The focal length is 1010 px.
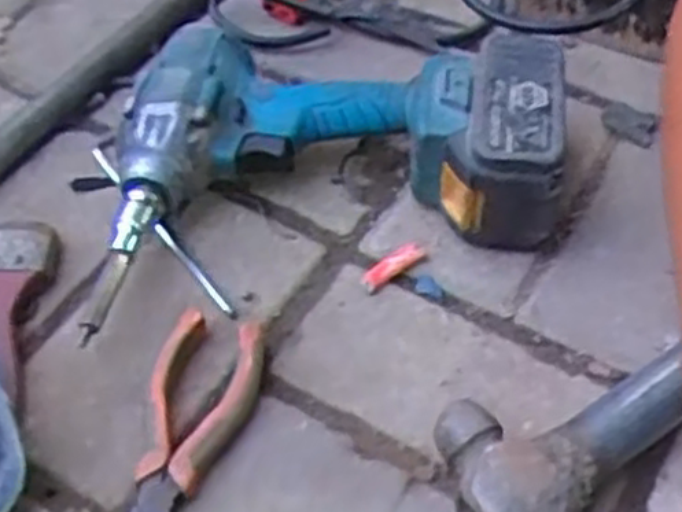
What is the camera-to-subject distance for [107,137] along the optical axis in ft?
2.017

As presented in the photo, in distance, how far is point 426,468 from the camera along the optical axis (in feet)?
1.612

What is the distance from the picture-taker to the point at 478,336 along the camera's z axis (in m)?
0.538

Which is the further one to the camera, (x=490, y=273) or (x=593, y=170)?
(x=593, y=170)

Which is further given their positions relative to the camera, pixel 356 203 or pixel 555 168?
pixel 356 203

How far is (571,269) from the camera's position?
56.7 centimetres

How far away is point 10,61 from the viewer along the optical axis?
661 millimetres

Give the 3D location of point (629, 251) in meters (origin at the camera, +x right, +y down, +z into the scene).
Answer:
(0.167, -0.002, 0.575)

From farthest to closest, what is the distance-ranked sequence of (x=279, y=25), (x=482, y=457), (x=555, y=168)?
(x=279, y=25) > (x=555, y=168) > (x=482, y=457)

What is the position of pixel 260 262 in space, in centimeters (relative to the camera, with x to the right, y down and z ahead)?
(-4.4, 0.4, 56.0)

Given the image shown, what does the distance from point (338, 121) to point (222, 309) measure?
128 mm

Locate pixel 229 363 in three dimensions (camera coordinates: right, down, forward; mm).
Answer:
(-56, 54, 523)

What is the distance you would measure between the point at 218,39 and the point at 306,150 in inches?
3.20

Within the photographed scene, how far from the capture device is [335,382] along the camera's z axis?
0.520m

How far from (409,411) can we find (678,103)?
0.231m

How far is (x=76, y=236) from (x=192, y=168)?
0.077 meters

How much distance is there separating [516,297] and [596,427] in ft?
0.353

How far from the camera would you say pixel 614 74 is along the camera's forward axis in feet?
2.223

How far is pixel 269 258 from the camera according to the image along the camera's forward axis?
0.563 metres

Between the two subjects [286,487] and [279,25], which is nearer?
[286,487]

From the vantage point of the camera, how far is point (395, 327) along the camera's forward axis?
1.769ft

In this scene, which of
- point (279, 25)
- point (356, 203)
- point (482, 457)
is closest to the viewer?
point (482, 457)

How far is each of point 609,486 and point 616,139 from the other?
0.798 ft
